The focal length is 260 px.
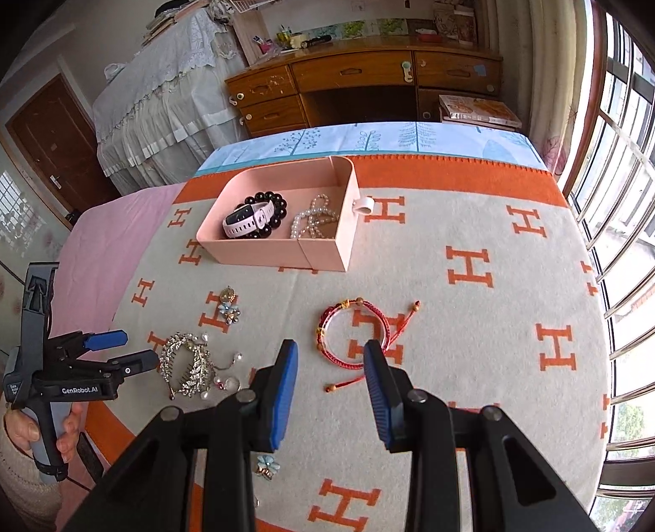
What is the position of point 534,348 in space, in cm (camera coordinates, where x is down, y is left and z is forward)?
(6.9, -18.0, 16.1)

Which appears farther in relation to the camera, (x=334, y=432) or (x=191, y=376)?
(x=191, y=376)

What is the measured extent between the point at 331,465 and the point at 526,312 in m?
0.213

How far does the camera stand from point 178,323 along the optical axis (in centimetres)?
27.0

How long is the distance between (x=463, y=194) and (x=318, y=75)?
3.035 ft

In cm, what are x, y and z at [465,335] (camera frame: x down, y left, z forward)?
(5.7, -11.6, 18.9)

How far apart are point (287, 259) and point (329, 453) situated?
0.186 meters

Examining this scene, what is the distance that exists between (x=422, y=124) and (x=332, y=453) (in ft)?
1.594

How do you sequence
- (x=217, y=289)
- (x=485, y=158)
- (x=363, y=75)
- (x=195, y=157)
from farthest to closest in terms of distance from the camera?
1. (x=195, y=157)
2. (x=363, y=75)
3. (x=485, y=158)
4. (x=217, y=289)

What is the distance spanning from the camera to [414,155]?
331 mm

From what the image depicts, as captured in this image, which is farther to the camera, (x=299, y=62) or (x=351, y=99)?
(x=351, y=99)

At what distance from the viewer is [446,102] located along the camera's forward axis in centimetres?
62.7

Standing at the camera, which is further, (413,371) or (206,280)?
(206,280)

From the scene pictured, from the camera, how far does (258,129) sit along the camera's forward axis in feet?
3.794

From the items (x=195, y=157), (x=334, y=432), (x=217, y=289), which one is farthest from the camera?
(x=195, y=157)

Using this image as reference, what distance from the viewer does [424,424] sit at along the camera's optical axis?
0.059 metres

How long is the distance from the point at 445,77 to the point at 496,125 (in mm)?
322

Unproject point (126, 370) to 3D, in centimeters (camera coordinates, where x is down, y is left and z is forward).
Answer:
(8.4, 16.9, 15.3)

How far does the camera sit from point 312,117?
3.538 ft

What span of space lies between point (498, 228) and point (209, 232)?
0.338 m

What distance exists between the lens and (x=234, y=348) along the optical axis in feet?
0.770

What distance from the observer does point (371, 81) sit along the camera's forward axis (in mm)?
818

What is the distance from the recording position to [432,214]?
267 millimetres
